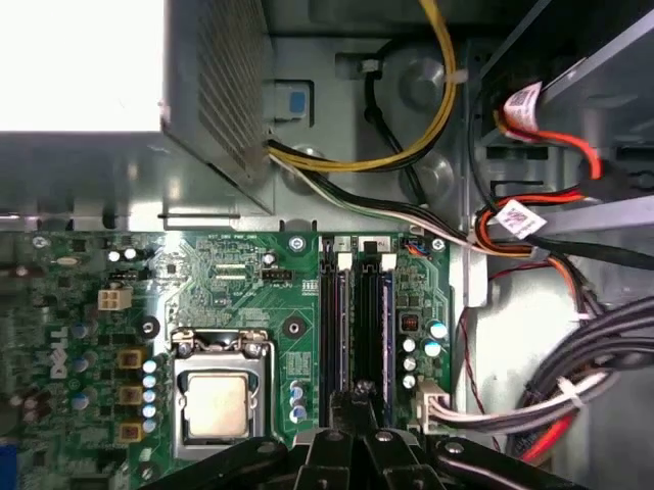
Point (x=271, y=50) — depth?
0.212 m
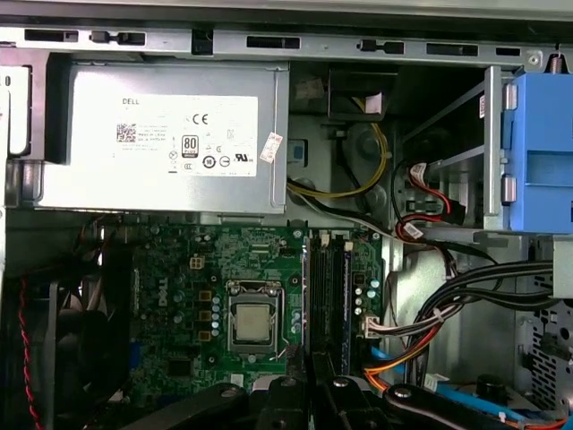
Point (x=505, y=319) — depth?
0.350 m
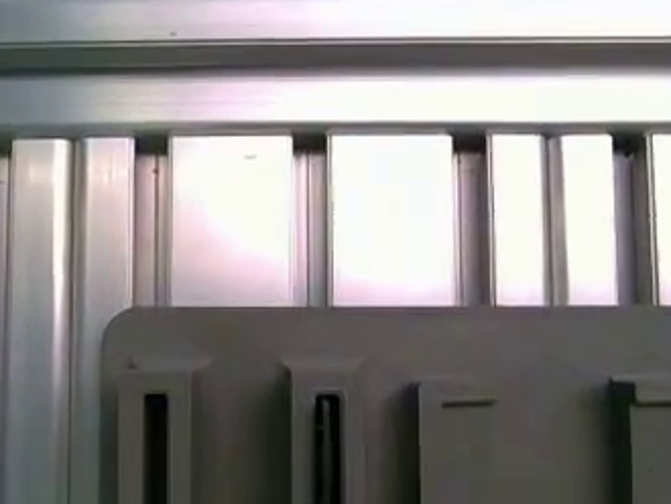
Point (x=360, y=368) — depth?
0.180 m
